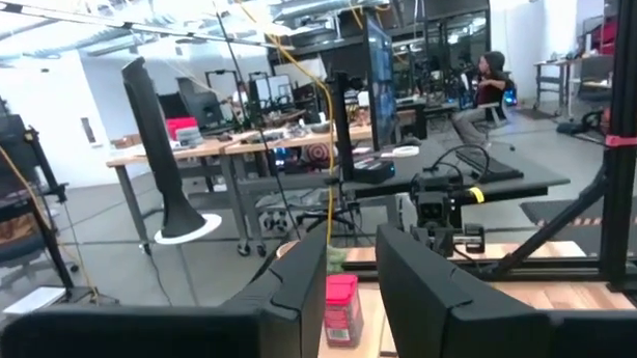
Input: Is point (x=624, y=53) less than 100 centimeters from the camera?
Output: yes
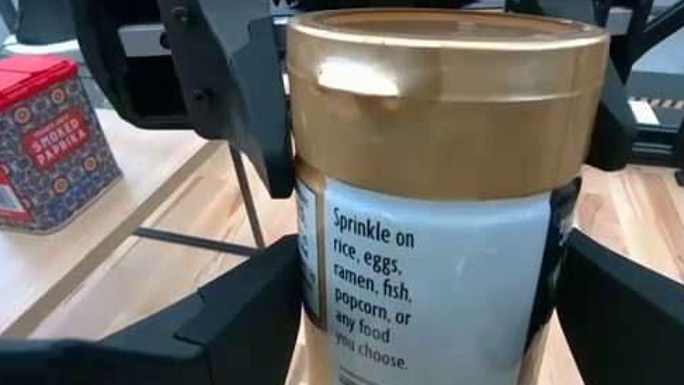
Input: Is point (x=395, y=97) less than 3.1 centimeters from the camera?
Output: no
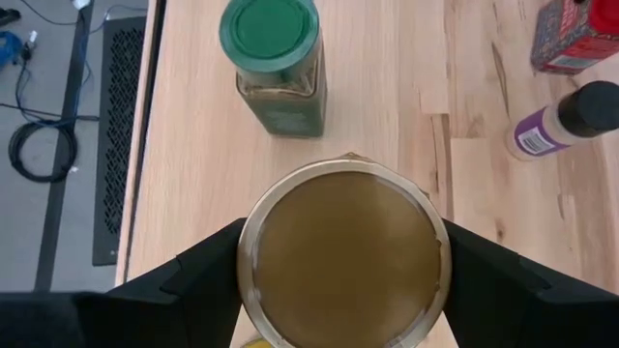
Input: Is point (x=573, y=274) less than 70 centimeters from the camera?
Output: yes
